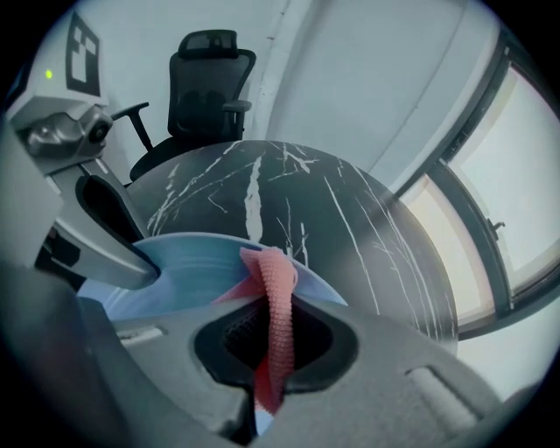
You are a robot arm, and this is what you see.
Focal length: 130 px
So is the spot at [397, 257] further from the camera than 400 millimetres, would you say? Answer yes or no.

No.

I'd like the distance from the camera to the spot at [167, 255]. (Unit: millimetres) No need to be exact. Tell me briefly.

Looks like 81 millimetres.

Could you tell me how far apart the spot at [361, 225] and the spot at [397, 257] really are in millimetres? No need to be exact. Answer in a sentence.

The distance is about 94 millimetres.

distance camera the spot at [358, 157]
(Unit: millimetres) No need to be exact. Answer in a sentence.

The spot at [358, 157] sits about 435 millimetres away.

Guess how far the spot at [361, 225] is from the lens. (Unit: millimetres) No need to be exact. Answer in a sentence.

It's about 208 millimetres away.

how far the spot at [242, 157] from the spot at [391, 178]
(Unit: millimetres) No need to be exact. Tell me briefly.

About 462 millimetres apart.

